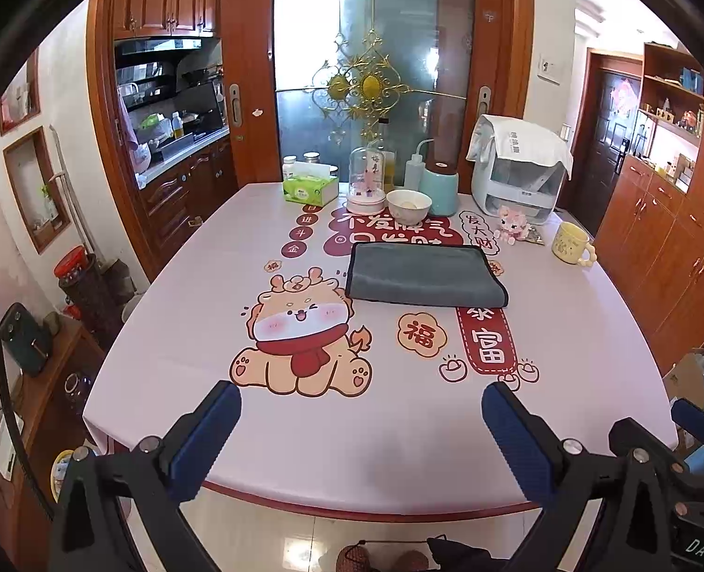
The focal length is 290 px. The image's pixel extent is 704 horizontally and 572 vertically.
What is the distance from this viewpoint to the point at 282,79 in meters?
0.72

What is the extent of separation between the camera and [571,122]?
2.14 meters

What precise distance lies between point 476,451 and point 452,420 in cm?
5.5

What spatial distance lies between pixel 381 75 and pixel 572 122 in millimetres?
3060

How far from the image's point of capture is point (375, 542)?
67.8 cm

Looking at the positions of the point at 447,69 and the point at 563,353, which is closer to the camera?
the point at 563,353

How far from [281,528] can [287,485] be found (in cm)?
76.1

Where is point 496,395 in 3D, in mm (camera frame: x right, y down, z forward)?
(56, 41, 95)

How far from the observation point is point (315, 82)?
0.74 metres

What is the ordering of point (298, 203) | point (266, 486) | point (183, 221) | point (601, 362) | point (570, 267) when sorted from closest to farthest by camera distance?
point (266, 486)
point (601, 362)
point (570, 267)
point (298, 203)
point (183, 221)

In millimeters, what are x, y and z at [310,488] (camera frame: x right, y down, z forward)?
(-50, 232, 269)

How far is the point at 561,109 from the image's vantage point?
0.61 meters

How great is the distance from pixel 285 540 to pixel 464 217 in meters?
1.19

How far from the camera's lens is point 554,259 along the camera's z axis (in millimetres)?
618

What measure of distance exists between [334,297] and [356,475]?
0.988ft

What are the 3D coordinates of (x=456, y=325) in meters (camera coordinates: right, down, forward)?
(0.174, 0.065, 0.457)

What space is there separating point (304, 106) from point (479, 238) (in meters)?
0.68

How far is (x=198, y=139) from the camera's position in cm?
165.5

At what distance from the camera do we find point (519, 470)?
68mm

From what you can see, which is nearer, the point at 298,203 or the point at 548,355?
the point at 548,355

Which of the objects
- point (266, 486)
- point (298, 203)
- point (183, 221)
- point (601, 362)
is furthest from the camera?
point (183, 221)

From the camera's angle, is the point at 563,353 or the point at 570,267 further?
the point at 570,267

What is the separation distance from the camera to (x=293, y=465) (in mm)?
290
